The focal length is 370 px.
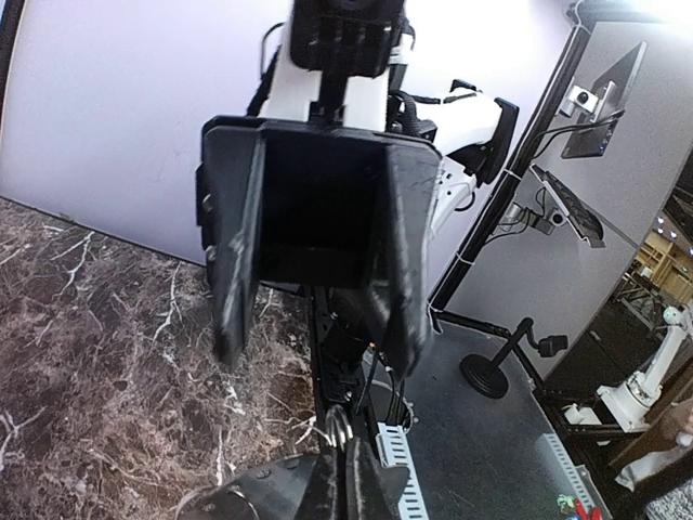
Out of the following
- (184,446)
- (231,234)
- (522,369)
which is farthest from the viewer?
(522,369)

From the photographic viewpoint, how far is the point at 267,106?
145mm

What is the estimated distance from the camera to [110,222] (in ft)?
2.077

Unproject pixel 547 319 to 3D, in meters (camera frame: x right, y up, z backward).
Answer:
(0.729, -0.199, -1.141)

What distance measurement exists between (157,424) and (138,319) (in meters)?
0.167

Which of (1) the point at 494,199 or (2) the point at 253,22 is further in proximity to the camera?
(1) the point at 494,199

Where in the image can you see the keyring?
(338, 426)

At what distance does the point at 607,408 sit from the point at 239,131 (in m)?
1.012

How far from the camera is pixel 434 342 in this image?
71.4 centimetres

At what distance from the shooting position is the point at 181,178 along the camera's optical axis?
2.014 ft

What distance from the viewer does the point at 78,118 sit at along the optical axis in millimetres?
528

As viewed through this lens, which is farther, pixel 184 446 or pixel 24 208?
pixel 24 208

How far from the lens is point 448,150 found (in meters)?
0.328

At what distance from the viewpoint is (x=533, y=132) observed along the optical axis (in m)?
0.614

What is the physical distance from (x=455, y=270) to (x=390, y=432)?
400 millimetres

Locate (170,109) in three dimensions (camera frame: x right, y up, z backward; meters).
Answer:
(-0.284, 0.257, -0.552)

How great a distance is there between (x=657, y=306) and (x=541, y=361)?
17.371ft

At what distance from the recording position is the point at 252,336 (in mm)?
524
